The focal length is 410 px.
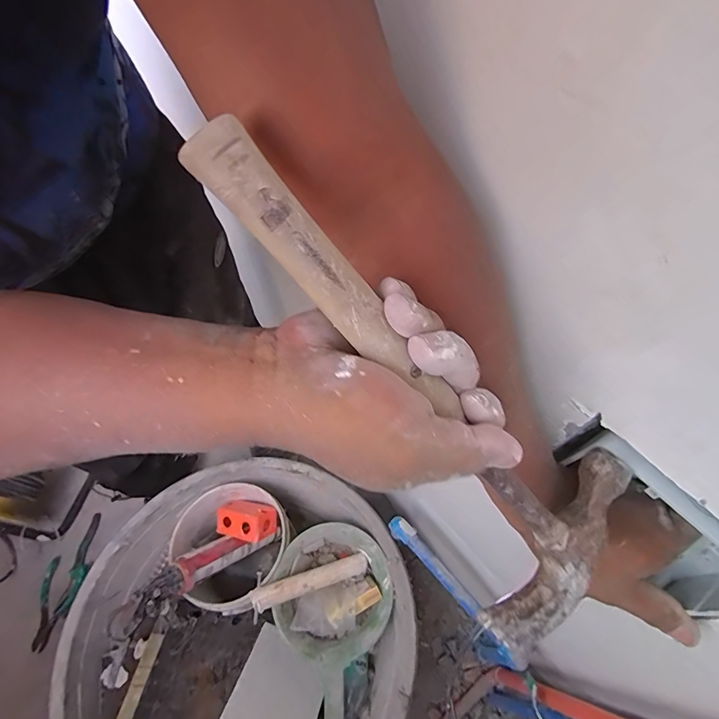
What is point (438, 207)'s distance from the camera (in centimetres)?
20.1

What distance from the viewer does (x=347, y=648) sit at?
682 millimetres

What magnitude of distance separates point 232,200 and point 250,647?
821 mm

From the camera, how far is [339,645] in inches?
26.90

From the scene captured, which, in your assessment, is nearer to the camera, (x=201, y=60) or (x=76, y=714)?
(x=201, y=60)

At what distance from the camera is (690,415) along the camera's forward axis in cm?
20.1

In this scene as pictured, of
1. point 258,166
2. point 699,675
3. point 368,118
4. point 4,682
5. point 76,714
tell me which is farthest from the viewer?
point 4,682

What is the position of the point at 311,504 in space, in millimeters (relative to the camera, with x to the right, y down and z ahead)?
(-100, 303, 864)

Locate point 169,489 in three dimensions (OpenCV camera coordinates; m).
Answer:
(-0.358, 0.245, 0.780)

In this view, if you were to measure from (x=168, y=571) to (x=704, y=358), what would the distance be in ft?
2.414

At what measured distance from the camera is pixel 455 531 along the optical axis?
2.144 feet

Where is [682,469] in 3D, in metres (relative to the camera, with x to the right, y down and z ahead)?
(0.173, 0.059, 0.222)

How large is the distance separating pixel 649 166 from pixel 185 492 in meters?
0.833

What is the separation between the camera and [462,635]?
815mm

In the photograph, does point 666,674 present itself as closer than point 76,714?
Yes

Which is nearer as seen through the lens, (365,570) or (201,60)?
(201,60)

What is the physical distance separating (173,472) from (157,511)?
0.340ft

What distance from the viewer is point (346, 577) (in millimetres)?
733

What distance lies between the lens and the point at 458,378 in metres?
0.182

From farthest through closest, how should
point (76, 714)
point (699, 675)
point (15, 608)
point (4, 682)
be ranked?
point (15, 608) → point (4, 682) → point (76, 714) → point (699, 675)

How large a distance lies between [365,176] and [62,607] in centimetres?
110.8

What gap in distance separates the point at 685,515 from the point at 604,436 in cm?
5.4

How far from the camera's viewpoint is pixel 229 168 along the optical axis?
0.146 meters
